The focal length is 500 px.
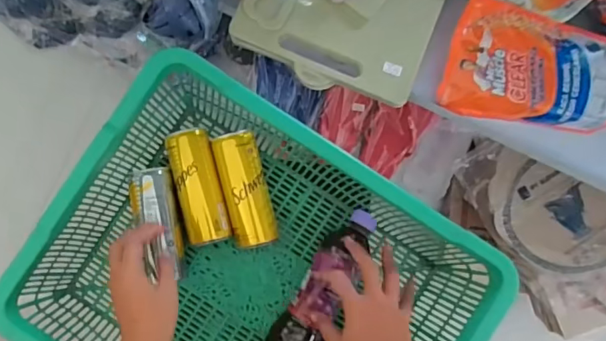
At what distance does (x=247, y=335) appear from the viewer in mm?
594

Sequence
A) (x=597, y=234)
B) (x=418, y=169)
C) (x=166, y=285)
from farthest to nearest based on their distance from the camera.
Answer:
1. (x=418, y=169)
2. (x=597, y=234)
3. (x=166, y=285)

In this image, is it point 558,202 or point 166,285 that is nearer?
point 166,285

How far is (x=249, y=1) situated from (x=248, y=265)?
0.310 meters

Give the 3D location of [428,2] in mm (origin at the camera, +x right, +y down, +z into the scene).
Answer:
(144, -195, 608)

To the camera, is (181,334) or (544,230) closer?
(181,334)

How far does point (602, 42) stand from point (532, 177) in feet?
1.072

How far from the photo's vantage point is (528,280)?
2.989 feet

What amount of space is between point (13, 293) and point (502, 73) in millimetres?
582

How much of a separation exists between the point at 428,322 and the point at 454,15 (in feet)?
1.167

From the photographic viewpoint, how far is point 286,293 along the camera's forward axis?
60.3 cm

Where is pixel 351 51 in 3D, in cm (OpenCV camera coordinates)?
(5.4, -13.8, 59.3)

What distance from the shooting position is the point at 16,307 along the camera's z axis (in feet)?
1.534

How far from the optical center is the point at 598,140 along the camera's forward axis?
0.800m

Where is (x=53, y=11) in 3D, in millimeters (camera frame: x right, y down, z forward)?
(-257, -164, 490)

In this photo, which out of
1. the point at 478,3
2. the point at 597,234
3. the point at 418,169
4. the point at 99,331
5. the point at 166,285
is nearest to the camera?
the point at 166,285

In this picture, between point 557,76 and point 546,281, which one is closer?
point 557,76

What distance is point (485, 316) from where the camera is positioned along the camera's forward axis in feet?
1.701

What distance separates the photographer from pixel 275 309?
599 mm

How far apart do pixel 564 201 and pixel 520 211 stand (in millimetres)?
76

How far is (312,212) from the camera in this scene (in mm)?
617

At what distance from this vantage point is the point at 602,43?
23.50 inches

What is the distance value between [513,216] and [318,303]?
46.6 cm
